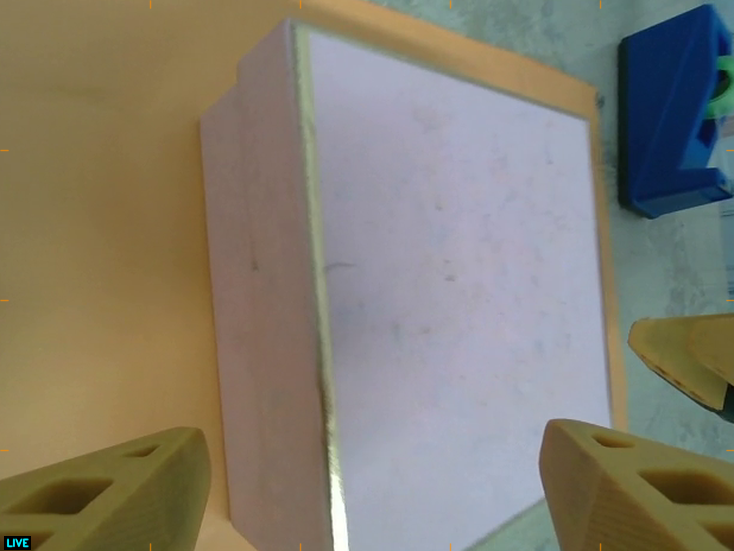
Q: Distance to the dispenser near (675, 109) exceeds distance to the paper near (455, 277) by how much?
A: 21.7 cm.
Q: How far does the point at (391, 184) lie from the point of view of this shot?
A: 12.8 cm.
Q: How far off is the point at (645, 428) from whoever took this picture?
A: 39.1 cm.
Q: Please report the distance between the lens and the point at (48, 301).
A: 13.3 cm.
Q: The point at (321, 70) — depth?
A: 11.5 cm.
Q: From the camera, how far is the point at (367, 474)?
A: 11.7 cm.
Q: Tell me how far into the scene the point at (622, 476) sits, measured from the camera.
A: 6.8 cm.
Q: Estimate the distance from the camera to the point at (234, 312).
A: 14.8 cm.
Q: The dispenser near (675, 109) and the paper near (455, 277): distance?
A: 33.2 cm.
